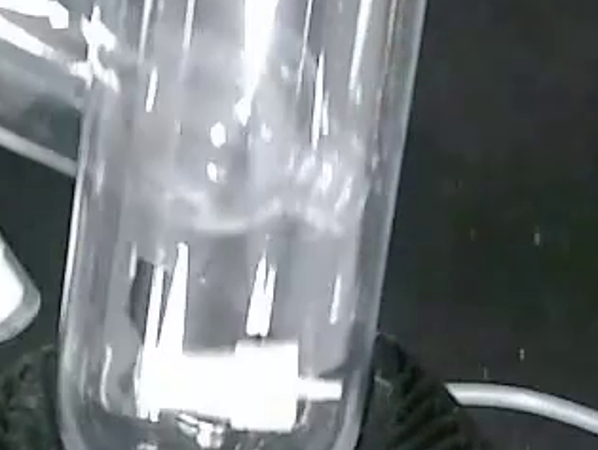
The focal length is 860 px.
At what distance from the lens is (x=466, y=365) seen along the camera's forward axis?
0.707 feet

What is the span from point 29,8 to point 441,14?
80mm

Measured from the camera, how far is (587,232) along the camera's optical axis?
20.0cm

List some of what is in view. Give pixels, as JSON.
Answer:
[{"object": "uncapped bottle", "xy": [255, 101]}]

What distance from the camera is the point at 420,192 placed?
193 mm

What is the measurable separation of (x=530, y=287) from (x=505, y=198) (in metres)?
0.025

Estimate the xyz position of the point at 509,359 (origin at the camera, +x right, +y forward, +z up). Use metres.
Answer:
(0.051, 0.215, -0.033)

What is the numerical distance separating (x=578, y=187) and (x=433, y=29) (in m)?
0.049

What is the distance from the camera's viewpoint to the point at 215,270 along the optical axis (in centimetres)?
11.1

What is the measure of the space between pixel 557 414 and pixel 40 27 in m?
0.156

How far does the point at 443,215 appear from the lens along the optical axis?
19.6cm

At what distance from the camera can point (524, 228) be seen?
7.82 inches

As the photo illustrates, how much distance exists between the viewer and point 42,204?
0.189 metres

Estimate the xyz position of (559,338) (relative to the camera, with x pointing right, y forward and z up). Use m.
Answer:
(0.062, 0.213, -0.027)

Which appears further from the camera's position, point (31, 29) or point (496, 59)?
point (496, 59)

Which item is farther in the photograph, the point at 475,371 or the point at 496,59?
the point at 475,371

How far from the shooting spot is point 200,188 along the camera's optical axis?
0.362 ft

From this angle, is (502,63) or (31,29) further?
(502,63)
